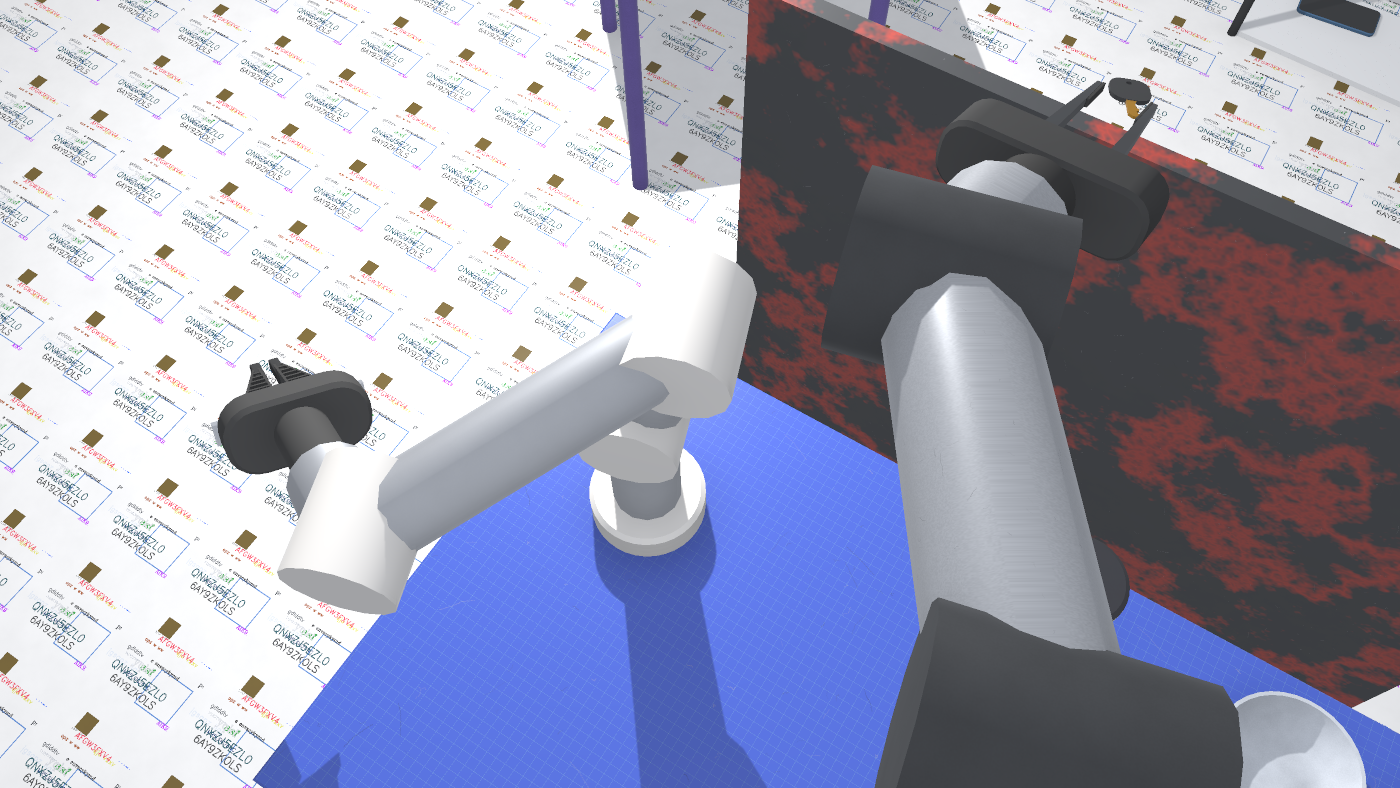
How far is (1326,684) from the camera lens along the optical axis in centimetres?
142.0

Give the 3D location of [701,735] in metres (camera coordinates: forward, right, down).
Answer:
(0.913, 0.001, 0.271)

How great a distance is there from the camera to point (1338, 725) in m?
0.890

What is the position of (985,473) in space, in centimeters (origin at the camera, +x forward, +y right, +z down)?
(48.4, 12.0, 3.3)

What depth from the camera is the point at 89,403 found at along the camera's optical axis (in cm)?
179.5

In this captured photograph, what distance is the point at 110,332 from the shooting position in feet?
6.091

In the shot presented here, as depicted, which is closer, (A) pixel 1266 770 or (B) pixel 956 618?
(B) pixel 956 618

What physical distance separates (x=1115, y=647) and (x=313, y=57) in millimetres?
2042

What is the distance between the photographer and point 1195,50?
215.2 cm

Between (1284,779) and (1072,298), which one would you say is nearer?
(1284,779)

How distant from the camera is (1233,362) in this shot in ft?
3.506

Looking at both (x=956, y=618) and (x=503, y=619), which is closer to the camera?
(x=956, y=618)

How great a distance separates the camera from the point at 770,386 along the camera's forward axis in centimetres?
161.9

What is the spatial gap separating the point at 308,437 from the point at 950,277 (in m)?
0.465

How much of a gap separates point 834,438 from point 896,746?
606mm

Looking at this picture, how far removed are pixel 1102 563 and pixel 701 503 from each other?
32.1 cm

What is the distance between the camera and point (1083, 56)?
7.036 feet
